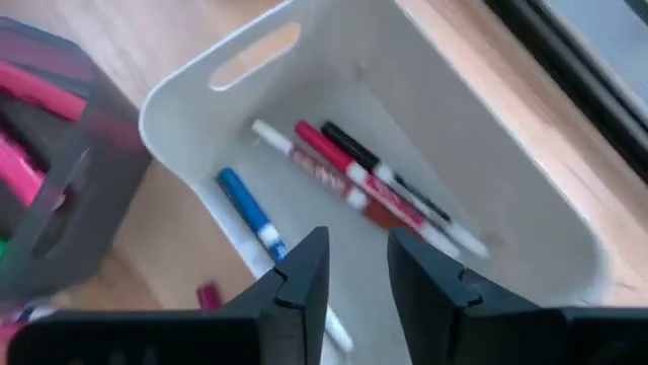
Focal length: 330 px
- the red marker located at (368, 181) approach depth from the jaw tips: 3.8 in
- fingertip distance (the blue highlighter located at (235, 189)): 4.3 in
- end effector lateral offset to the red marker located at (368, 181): Right by 0.5 in
